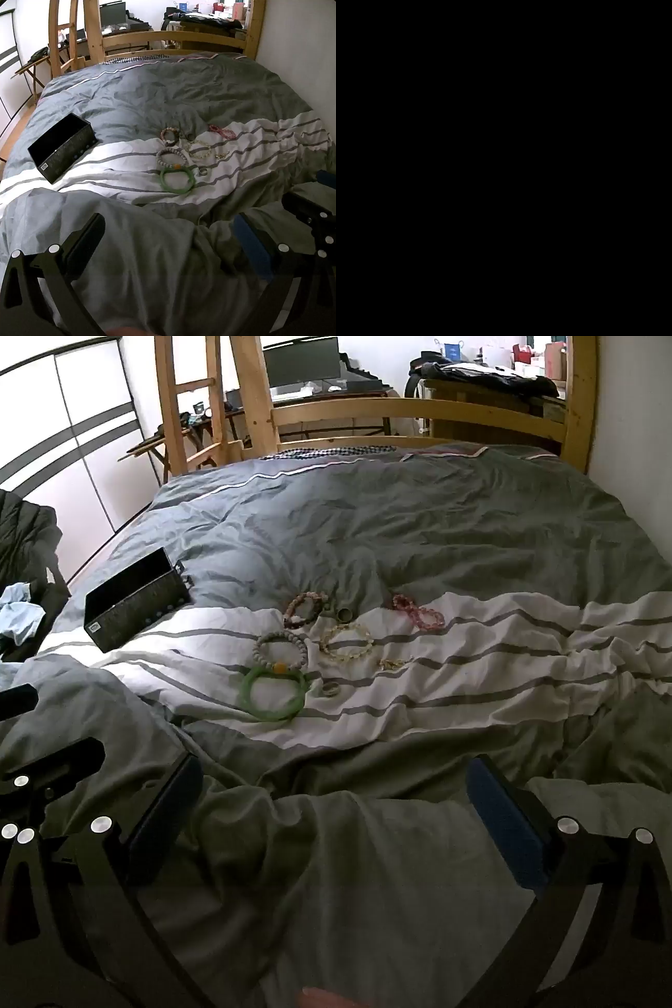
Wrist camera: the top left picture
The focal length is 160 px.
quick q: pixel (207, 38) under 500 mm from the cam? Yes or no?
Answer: no
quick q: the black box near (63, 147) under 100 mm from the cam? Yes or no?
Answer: no
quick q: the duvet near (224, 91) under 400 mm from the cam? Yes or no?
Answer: no
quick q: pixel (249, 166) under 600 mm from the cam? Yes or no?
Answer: yes
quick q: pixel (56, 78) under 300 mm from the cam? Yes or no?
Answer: no
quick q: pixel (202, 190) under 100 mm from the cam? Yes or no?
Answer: no
